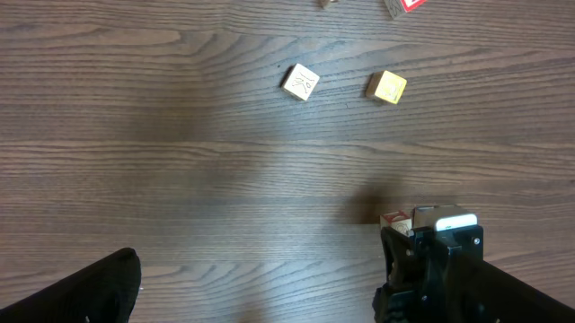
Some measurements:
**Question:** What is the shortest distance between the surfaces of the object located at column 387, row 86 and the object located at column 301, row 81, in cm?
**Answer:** 6.3

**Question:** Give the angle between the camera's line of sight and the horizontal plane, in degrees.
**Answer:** 77

